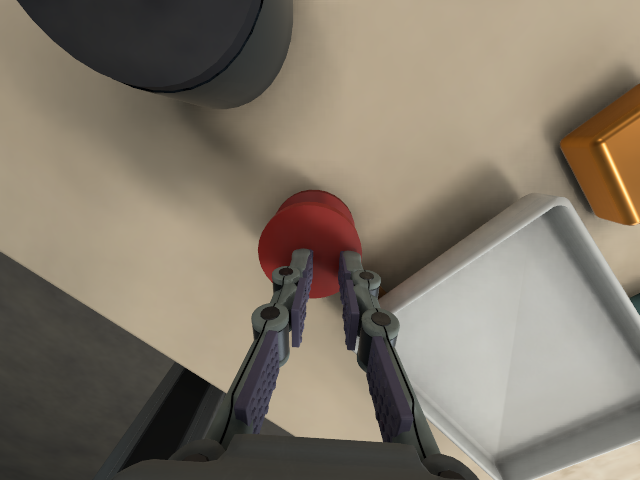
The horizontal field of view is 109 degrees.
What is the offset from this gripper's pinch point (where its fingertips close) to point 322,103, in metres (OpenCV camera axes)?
(-0.002, -0.120, 0.023)

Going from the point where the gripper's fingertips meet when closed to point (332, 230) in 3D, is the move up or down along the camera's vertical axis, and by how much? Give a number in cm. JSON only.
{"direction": "up", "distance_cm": 3.0}

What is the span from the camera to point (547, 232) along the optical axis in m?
0.168

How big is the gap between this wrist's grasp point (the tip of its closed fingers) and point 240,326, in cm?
15.7

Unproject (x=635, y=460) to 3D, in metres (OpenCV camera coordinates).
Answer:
(0.441, 0.308, 0.318)

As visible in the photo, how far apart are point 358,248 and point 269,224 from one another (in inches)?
2.35

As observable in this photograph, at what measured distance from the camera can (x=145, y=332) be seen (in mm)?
255

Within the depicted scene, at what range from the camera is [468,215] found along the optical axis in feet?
0.620

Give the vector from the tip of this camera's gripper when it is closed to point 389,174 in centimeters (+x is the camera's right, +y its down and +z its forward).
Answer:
(5.1, -7.5, 4.0)

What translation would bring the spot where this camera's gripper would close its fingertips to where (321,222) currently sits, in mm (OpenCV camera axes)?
(-2, -35, 5)

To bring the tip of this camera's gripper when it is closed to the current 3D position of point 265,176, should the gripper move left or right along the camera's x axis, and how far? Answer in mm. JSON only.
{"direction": "left", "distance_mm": 47}

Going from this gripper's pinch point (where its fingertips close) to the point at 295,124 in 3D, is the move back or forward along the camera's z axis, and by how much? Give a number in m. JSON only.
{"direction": "forward", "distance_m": 0.029}

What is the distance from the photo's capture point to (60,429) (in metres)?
1.714

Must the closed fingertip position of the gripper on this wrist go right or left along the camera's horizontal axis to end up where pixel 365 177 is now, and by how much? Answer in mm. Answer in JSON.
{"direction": "right", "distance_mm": 33}

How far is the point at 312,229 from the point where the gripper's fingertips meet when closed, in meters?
0.033

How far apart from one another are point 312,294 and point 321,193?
0.077 m

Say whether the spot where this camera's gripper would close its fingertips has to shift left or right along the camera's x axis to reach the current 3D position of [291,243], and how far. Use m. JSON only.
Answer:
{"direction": "left", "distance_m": 0.022}

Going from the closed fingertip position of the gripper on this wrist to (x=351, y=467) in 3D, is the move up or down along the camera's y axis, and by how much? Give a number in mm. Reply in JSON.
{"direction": "down", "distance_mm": 18}

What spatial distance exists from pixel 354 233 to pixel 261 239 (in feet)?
0.199

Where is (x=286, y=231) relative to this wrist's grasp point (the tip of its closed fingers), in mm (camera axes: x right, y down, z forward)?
(-25, -29, 9)
